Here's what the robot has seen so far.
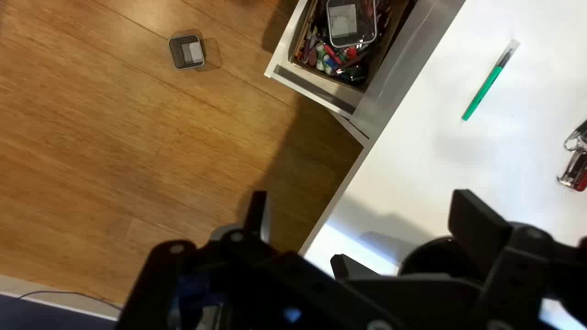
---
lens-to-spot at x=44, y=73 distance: 115.7 centimeters
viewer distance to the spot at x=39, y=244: 137.4 centimeters
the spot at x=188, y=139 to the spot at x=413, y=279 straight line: 126.6 centimeters
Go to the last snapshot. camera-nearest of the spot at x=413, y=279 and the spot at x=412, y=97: The spot at x=413, y=279
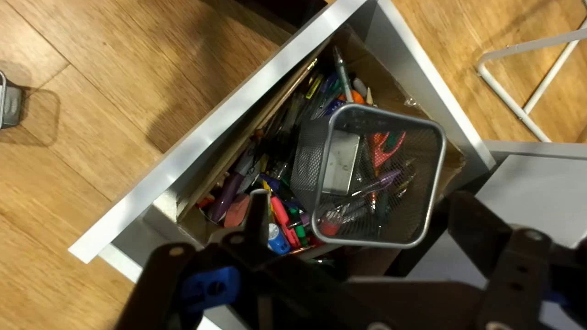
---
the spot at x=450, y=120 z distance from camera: 34.8 centimeters
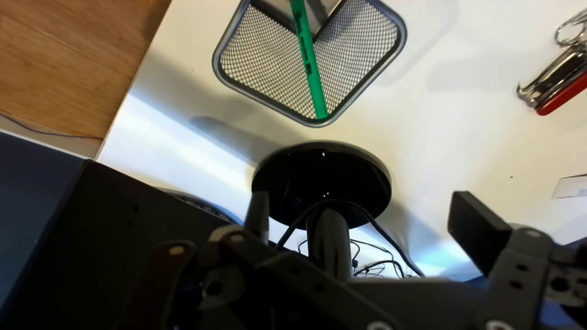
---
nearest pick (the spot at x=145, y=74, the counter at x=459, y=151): The spot at x=145, y=74
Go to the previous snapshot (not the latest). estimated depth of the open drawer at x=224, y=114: 26.8 centimeters
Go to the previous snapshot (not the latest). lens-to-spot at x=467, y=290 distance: 9.2 centimeters
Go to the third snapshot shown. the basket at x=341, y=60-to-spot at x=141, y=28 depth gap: 80.5 centimeters
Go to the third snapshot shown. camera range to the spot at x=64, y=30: 107.8 centimeters
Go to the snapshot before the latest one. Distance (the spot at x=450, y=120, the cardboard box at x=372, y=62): 10.3 centimeters
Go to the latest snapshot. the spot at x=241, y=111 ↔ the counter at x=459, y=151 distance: 28.5 centimeters
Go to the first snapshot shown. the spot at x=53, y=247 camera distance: 138.4 centimeters
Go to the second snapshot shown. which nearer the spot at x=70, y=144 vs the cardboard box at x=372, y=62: The cardboard box at x=372, y=62
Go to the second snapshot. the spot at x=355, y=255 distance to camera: 38.4 centimeters
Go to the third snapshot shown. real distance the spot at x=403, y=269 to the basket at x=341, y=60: 54.2 centimeters
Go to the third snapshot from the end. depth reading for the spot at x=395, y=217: 60.5 centimeters
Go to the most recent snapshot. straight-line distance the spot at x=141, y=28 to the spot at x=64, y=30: 25.0 centimeters
